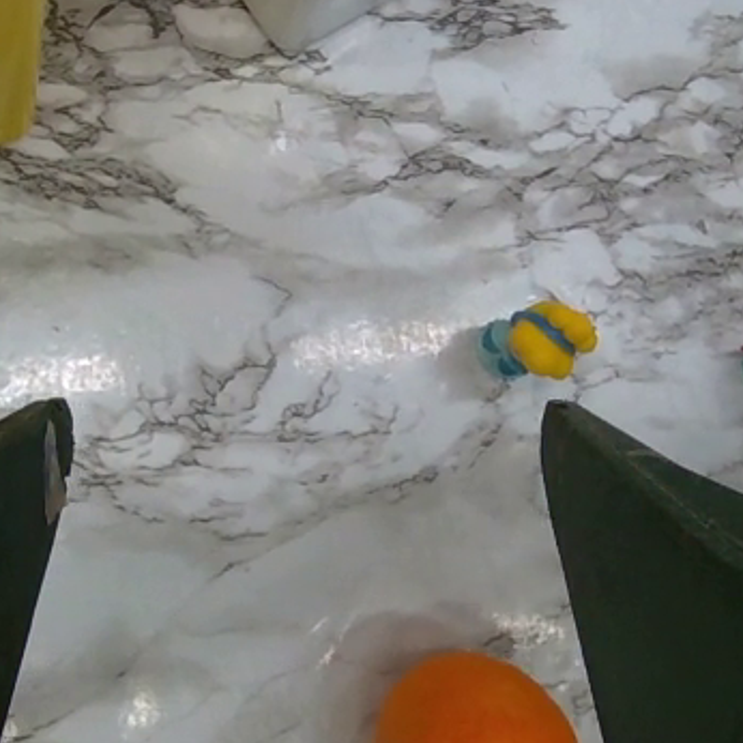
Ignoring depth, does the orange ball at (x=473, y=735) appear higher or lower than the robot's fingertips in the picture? lower
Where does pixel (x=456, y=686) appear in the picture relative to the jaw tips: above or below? below
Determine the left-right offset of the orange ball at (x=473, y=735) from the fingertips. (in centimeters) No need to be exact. right by 5 cm
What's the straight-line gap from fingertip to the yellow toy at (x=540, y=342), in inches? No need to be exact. about 8 in
